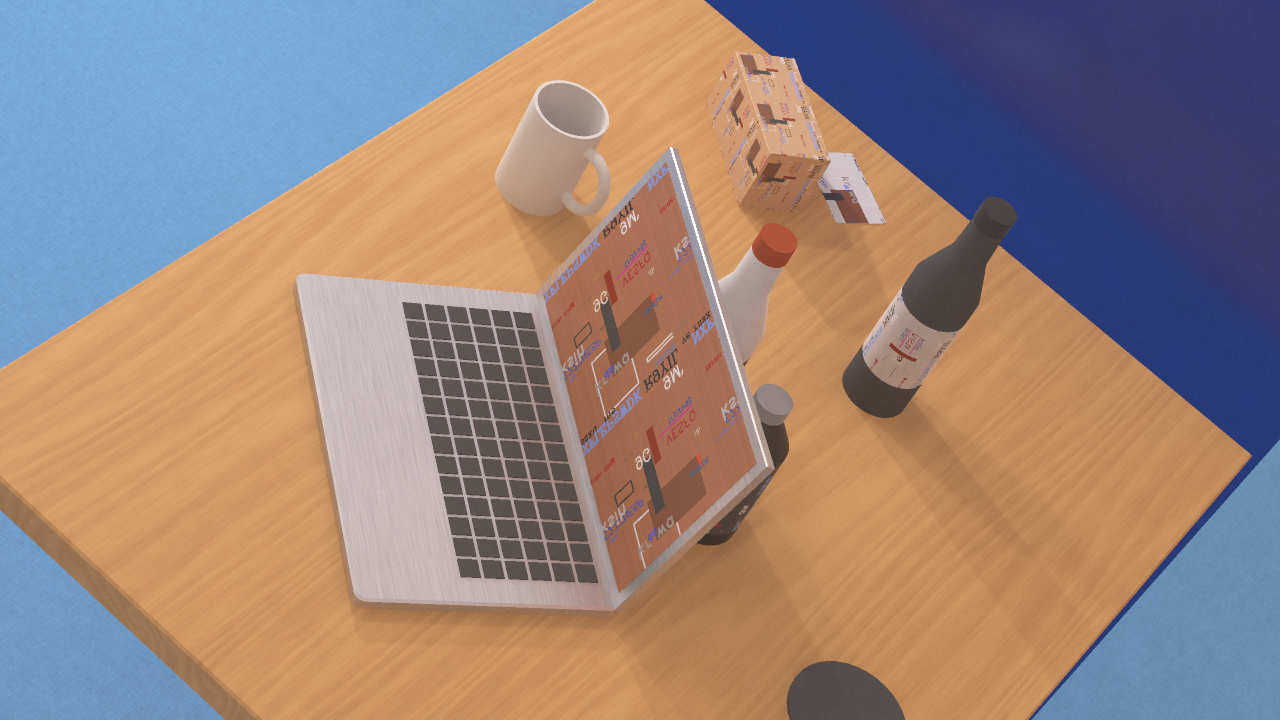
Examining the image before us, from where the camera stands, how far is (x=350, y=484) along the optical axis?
203.3 cm

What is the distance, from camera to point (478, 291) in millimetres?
2212

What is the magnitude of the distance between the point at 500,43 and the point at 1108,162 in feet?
4.074

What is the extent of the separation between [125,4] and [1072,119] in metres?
1.340

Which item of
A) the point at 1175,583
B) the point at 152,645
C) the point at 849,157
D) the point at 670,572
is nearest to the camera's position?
the point at 152,645

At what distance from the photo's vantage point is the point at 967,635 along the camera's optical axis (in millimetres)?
2193

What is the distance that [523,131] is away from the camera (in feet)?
7.456

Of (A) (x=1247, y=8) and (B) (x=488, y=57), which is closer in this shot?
(A) (x=1247, y=8)

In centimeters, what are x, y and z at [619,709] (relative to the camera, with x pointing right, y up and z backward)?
(-1.5, -25.6, -201.1)

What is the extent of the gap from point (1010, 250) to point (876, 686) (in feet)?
2.190

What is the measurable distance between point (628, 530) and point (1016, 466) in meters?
0.435

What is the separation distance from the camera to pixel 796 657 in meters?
2.109

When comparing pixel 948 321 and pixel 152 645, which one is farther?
pixel 948 321

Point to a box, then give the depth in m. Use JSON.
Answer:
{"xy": [767, 132], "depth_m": 2.389}

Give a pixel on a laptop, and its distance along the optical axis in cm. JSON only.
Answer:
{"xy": [535, 420], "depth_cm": 214.5}

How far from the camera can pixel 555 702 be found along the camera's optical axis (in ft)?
6.536

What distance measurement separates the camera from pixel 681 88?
8.184ft

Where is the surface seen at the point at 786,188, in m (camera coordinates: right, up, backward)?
(0.129, 0.151, -2.414)

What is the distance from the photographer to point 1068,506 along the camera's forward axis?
2336 millimetres
